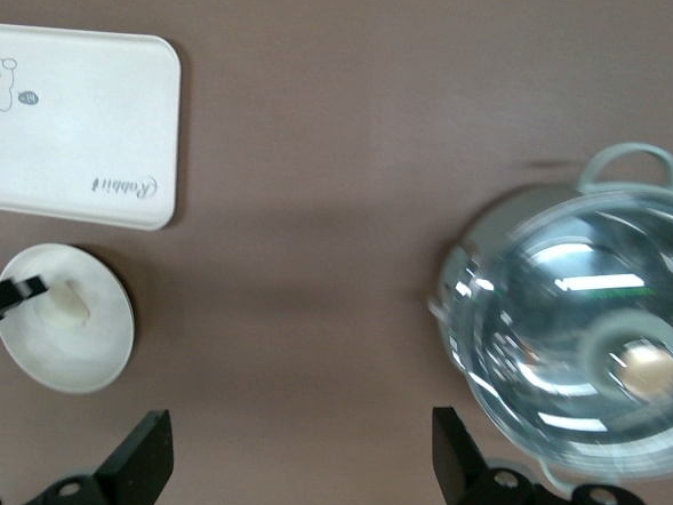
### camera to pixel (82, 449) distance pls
62.1 centimeters

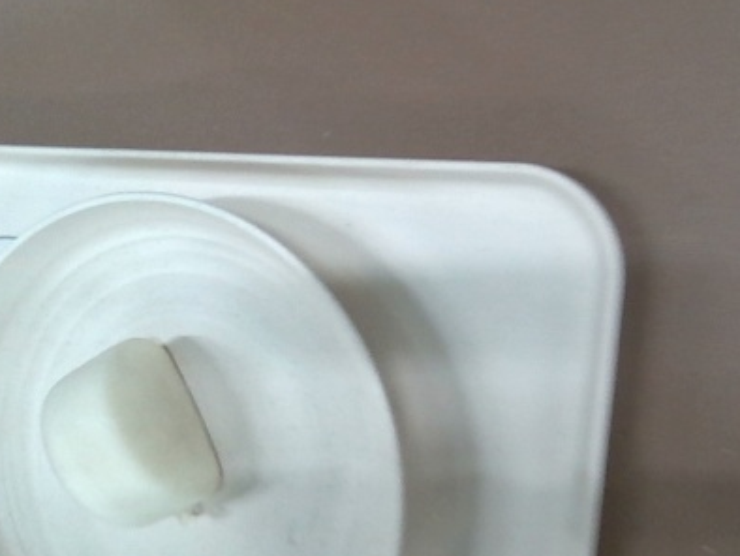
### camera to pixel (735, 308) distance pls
20.8 centimeters

